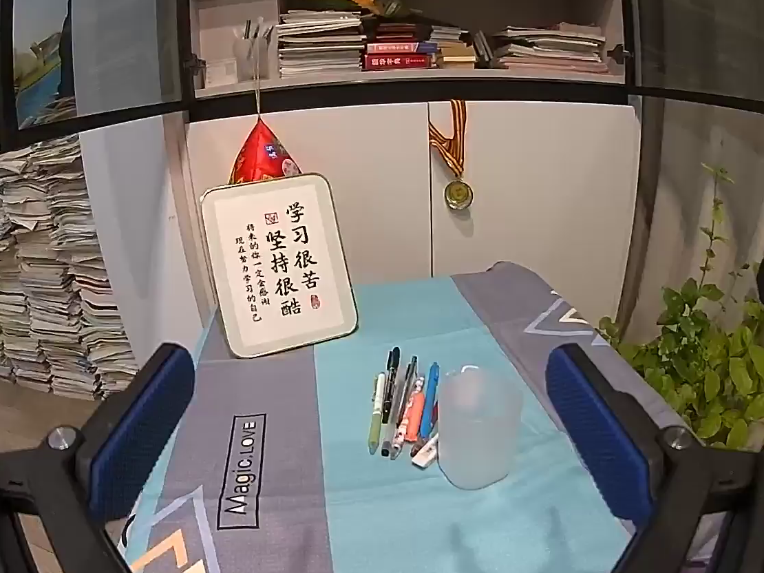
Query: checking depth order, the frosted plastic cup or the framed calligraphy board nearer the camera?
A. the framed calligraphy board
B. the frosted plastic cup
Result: B. the frosted plastic cup
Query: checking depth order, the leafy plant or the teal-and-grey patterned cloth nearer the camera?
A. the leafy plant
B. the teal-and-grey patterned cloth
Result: B. the teal-and-grey patterned cloth
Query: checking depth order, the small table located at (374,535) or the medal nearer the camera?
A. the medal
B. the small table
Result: B. the small table
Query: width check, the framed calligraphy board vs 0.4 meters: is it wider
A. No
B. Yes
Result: A. No
